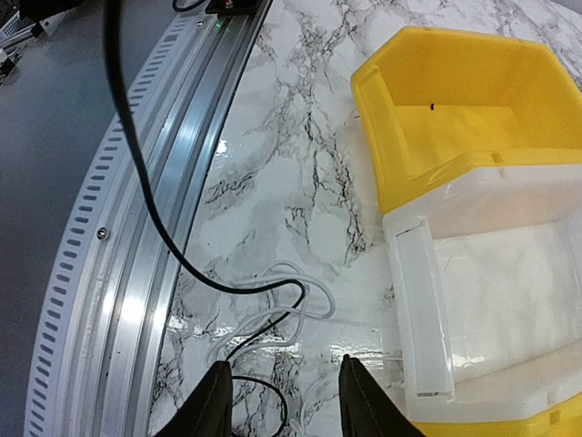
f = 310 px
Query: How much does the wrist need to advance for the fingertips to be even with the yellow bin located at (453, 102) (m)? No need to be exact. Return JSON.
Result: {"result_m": 0.20}
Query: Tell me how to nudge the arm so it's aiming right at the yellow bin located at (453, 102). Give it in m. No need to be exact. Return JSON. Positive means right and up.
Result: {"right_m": 0.15, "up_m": 0.07}
